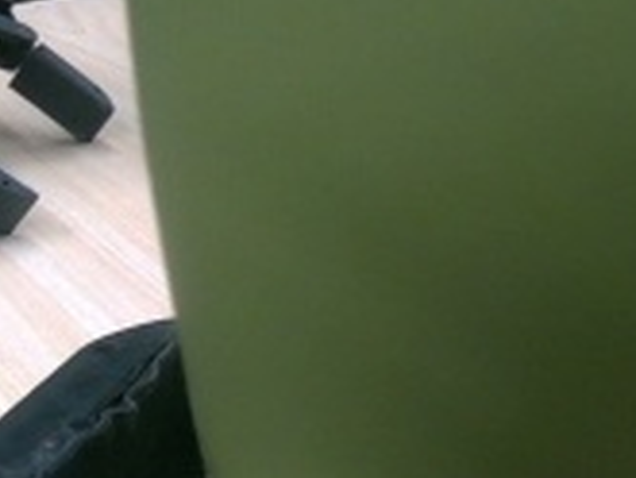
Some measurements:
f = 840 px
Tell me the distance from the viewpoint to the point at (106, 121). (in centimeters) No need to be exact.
around 39 cm

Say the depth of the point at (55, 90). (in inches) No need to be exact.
around 15 in

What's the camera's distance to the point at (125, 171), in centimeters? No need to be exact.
around 37 cm

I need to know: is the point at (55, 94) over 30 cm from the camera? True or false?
true

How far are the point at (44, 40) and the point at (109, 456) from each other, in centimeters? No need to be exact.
around 48 cm

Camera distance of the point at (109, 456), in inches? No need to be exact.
around 3 in

